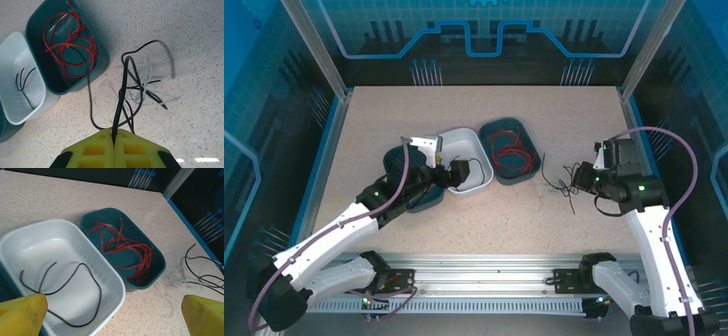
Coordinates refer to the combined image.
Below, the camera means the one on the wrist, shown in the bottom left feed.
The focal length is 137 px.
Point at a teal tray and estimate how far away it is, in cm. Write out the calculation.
Position in the image: (161, 259)
Opposite edges: (96, 210), (154, 281)
Apparent span = √((154 - 96)² + (281 - 210)²) = 92 px
Real span ≈ 24.6 cm
Distance from the camera = focal length · real span / apparent span = 137 · 24.6 / 92 = 36.6 cm
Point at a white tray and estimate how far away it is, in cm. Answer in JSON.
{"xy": [118, 288], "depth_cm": 29.4}
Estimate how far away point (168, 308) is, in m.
0.375
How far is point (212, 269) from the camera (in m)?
0.559
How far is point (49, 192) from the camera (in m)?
0.448
